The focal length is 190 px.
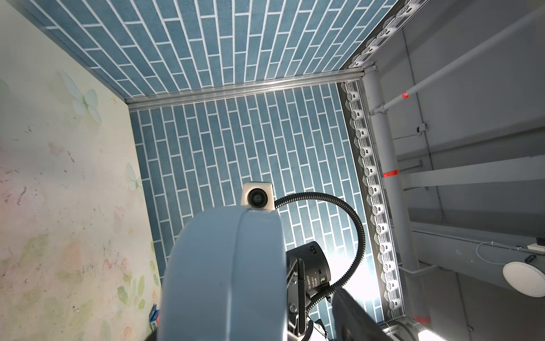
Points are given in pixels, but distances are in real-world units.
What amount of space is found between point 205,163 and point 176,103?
240 millimetres

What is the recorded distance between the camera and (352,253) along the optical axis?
807 millimetres

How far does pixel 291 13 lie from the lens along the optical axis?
474mm

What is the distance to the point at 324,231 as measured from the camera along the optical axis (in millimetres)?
794

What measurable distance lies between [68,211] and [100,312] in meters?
0.196

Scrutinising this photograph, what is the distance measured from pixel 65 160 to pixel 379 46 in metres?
0.935

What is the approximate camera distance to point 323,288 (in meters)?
0.239

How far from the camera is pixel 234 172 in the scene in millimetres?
754

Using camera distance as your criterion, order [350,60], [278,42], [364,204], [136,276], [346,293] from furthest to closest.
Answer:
[364,204], [350,60], [278,42], [136,276], [346,293]

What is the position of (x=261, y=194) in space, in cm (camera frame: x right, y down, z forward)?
(-0.4, 1.0, 17.6)

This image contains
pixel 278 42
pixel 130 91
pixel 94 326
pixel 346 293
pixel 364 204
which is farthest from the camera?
pixel 364 204

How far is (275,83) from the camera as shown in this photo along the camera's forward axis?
0.767 m

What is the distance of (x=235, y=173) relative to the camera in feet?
2.474

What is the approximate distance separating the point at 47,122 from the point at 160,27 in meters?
0.299

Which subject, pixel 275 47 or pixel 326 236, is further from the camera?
pixel 326 236

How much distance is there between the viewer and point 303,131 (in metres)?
0.800

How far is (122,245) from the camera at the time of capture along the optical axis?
485 millimetres

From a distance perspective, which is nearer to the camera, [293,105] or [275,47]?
[275,47]

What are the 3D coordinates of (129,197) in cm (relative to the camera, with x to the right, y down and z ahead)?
(-40.1, 4.1, 55.6)

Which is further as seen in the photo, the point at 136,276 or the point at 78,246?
the point at 136,276

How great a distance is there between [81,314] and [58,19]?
530 mm

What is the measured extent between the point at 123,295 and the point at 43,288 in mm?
202

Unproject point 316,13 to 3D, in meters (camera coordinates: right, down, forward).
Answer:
(0.129, -0.409, 0.491)
